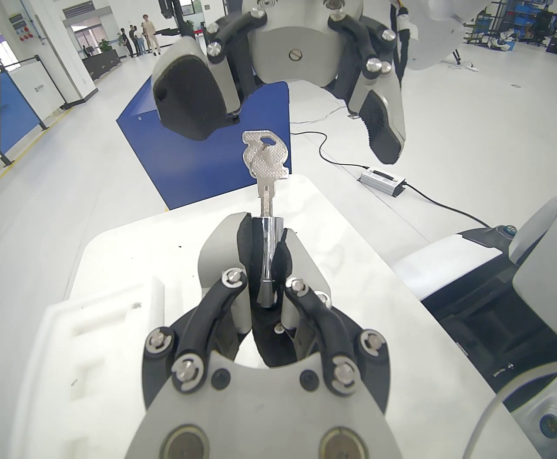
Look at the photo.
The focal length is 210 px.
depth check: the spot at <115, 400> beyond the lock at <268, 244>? Yes.
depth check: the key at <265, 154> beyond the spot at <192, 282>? No.
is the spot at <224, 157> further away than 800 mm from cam No.
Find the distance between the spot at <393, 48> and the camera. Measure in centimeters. 11.2 cm.
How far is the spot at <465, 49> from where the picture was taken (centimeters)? 379.1 cm.
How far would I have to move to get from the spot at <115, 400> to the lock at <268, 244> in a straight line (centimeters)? 31.7 cm.
